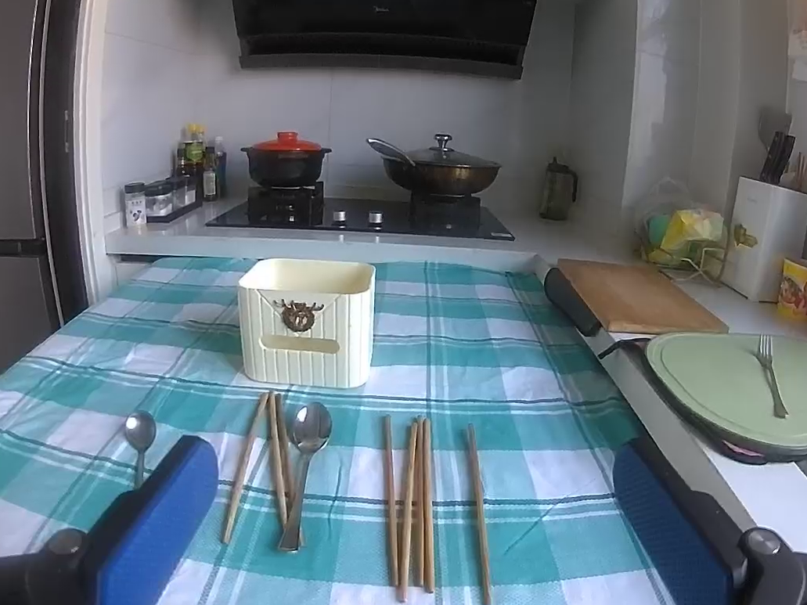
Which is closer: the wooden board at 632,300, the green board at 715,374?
The green board

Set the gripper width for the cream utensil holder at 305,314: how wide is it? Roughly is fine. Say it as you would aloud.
Sixteen centimetres

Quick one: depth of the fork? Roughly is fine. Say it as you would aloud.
Fifty-five centimetres

